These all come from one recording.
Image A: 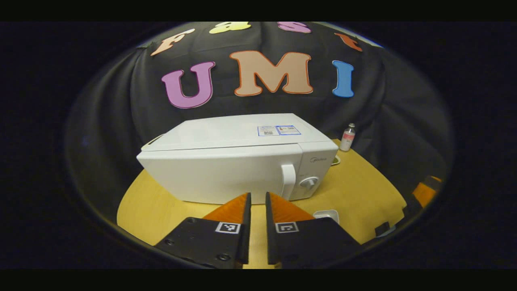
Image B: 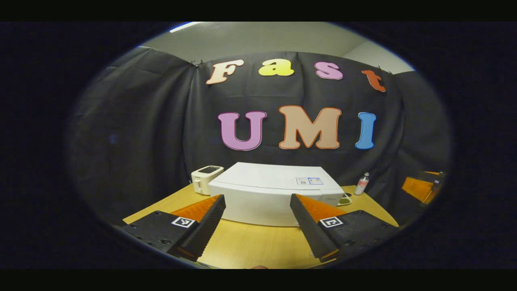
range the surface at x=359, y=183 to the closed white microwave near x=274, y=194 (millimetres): 607
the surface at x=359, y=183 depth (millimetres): 553
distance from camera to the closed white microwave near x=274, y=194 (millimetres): 312
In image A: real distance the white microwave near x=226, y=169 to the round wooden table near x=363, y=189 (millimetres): 468
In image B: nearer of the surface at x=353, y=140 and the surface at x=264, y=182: surface at x=264, y=182
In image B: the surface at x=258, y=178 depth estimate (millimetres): 399
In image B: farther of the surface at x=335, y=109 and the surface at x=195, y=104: surface at x=195, y=104
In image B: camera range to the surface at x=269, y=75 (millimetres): 669
